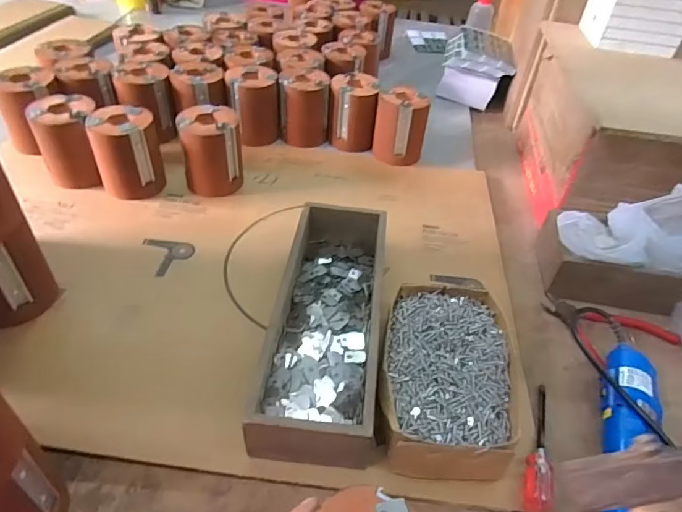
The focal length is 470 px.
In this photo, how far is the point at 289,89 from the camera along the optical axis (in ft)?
2.294

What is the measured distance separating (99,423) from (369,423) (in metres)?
0.242

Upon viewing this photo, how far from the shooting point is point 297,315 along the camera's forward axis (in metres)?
0.486

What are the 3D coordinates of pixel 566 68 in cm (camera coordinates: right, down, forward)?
(29.6, -24.5, 60.6)

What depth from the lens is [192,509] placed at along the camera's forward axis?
387 mm

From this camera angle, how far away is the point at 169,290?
53.8 centimetres

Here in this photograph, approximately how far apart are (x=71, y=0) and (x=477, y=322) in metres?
1.218

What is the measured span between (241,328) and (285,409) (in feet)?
0.458

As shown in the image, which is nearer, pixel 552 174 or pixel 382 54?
pixel 552 174

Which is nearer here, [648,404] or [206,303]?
[648,404]

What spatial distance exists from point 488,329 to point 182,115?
18.30 inches

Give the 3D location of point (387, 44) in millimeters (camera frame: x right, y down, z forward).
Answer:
(99, -451, 1001)

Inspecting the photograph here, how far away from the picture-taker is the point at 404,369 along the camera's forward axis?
43.3 cm

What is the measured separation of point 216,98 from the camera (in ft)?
2.304

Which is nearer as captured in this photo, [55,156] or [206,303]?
[206,303]

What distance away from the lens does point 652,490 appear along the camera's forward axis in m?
0.190

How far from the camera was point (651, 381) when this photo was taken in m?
0.440

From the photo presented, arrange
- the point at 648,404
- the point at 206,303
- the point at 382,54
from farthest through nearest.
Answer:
the point at 382,54 → the point at 206,303 → the point at 648,404

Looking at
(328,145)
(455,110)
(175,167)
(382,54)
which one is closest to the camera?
(175,167)

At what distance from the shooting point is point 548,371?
49.9cm

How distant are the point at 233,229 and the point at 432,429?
0.356 m

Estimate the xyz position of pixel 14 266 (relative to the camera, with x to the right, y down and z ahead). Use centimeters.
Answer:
(-30.4, 1.0, 45.1)

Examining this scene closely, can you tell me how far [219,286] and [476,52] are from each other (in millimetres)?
646
